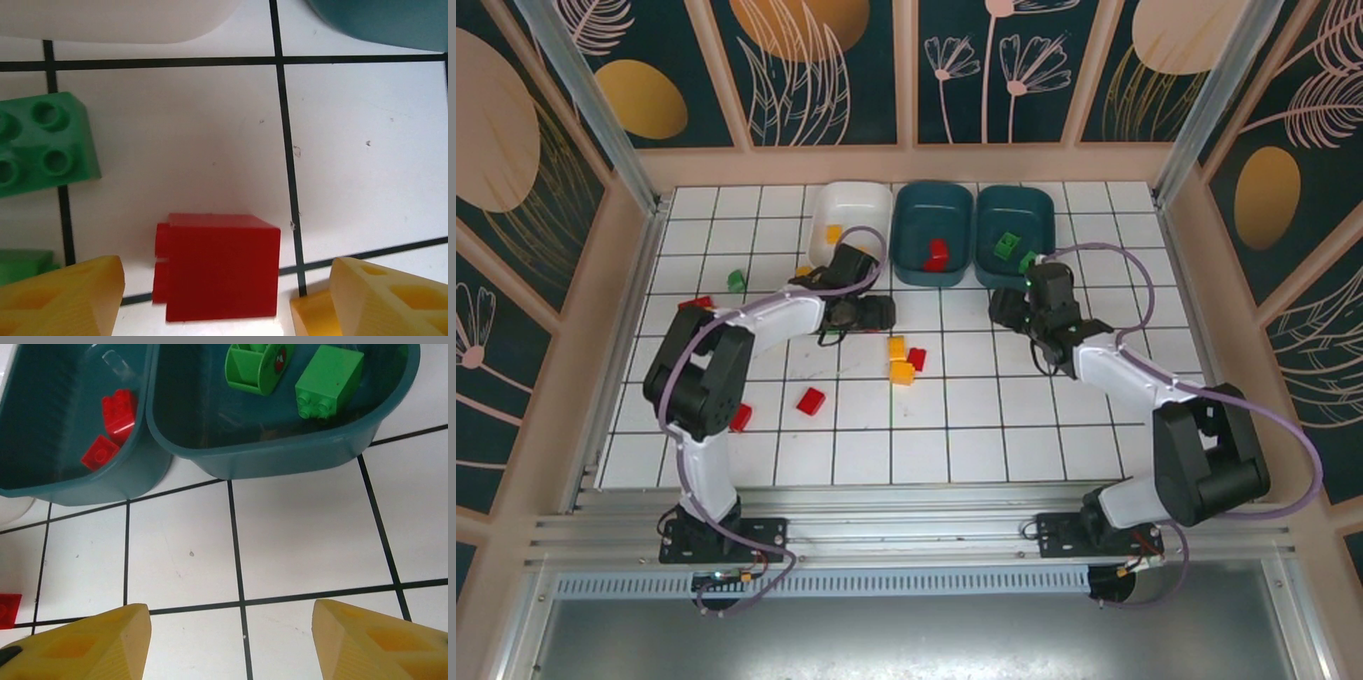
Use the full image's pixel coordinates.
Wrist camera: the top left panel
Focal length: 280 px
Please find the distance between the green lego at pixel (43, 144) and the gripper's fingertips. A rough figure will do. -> 75 mm.
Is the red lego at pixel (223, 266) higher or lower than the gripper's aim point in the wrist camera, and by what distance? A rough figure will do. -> 2 mm up.
